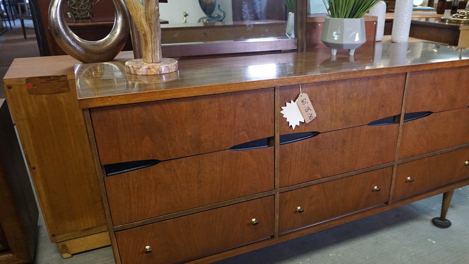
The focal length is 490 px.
Determine whether the wood grain drawer front at (181, 125) or the tall white cylindrical vase at (403, 11) is closer to the camera. Reply in plain English.
The wood grain drawer front, it seems.

How far does the white ceramic planter at (343, 34) lie from the point of view of this shot? (in feet) Reply in plain English.
Estimated at 5.8 ft.

Looking at this photo, what's the depth of the spot at (410, 246)? (in feet) Reply in plain English.
6.7 ft from the camera.

I want to know how far the spot at (158, 97) is from the camera. (in feet) Reply in plain English.
Roughly 4.2 ft from the viewpoint.

